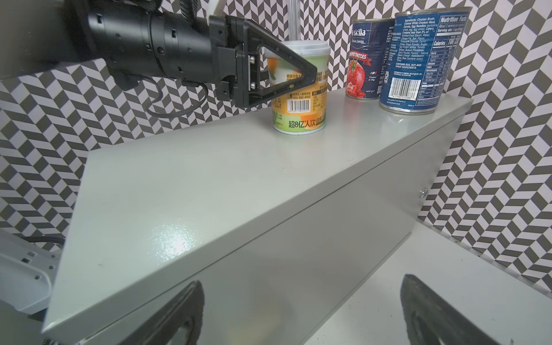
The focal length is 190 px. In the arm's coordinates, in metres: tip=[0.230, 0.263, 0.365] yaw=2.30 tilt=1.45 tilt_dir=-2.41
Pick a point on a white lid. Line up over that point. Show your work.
White lid: pixel (309, 48)
Going straight down, the gripper lands at: (296, 299)
Gap right in the image ≈ 0.016 m
Gap up in the image ≈ 0.191 m
Image right, in the arm's axes = (cos(yaw), sin(yaw)) = (cos(2.30), sin(2.30)) = (-0.666, 0.746)
Image up, in the arm's axes = (-sin(yaw), cos(yaw)) = (-0.746, -0.666)
Move = gap right * image right + gap up * image up = 0.016 * (-0.666, 0.746) + 0.191 * (-0.746, -0.666) = (-0.153, -0.115) m
Goal = tip + move = (0.230, 0.263) + (-0.153, -0.115) = (0.077, 0.148) m
Distance to move = sqrt((-0.153)^2 + (-0.115)^2) = 0.191 m
Lined up to begin with (within 0.02 m)? 0.191 >= 0.02, so no
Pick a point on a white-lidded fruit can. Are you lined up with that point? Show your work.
White-lidded fruit can: pixel (297, 108)
Going straight down, the gripper lands at: (296, 299)
Gap right in the image ≈ 0.004 m
Gap up in the image ≈ 0.188 m
Image right, in the arm's axes = (cos(yaw), sin(yaw)) = (cos(2.30), sin(2.30)) = (-0.666, 0.746)
Image up, in the arm's axes = (-sin(yaw), cos(yaw)) = (-0.746, -0.666)
Move = gap right * image right + gap up * image up = 0.004 * (-0.666, 0.746) + 0.188 * (-0.746, -0.666) = (-0.143, -0.122) m
Goal = tip + move = (0.230, 0.263) + (-0.143, -0.122) = (0.087, 0.141) m
Distance to move = sqrt((-0.143)^2 + (-0.122)^2) = 0.188 m
Lined up (within 0.02 m)? 0.188 >= 0.02, so no
